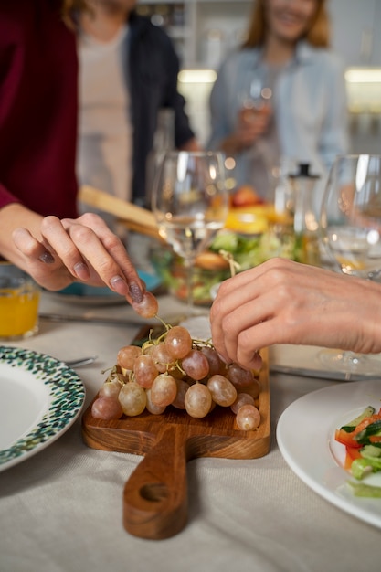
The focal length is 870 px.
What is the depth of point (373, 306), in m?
0.75
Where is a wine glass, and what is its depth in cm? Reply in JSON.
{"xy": [190, 204], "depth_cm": 111.3}
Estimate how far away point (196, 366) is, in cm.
79.8
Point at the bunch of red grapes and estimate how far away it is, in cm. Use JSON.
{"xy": [177, 380], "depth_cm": 81.9}
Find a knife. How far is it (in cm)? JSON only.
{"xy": [91, 320], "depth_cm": 110.0}
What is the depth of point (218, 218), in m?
1.13
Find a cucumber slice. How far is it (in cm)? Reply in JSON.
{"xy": [358, 419], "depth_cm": 78.3}
